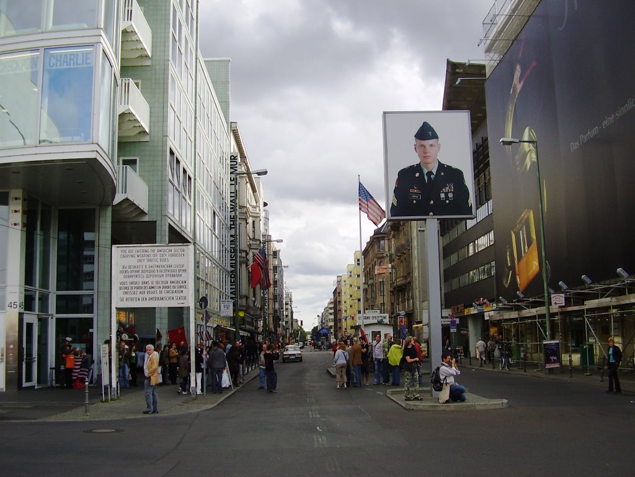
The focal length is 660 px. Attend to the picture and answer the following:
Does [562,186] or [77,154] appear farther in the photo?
[562,186]

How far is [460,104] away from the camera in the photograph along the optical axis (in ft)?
193

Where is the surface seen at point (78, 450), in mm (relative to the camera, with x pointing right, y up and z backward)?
(-3773, -3342, -10391)

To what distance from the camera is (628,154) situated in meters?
26.3

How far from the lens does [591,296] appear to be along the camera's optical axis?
32.4 m

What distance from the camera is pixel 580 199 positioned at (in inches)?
1219

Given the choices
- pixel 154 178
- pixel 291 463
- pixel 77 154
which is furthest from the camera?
pixel 154 178

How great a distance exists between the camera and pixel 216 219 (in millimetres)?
49500

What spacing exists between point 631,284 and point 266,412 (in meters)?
18.0

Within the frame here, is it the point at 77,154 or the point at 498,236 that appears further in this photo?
the point at 498,236

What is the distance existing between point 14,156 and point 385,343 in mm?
14609

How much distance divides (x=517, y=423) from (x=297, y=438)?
448 cm

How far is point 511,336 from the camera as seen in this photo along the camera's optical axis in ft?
148

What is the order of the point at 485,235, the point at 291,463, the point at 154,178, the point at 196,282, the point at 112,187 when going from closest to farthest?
the point at 291,463 < the point at 112,187 < the point at 154,178 < the point at 196,282 < the point at 485,235

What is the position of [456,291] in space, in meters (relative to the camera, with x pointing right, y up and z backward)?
(13.62, -5.21, -64.69)

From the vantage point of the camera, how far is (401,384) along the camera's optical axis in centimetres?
2581

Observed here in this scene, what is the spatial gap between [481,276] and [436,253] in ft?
126

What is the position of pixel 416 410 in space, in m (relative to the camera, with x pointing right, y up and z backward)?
(2.31, -4.02, -15.39)

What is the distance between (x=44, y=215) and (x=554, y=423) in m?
19.7

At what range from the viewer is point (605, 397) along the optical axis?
1825 cm

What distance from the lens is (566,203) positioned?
32.8 metres

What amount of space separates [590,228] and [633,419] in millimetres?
18559

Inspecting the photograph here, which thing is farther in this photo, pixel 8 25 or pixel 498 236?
pixel 498 236
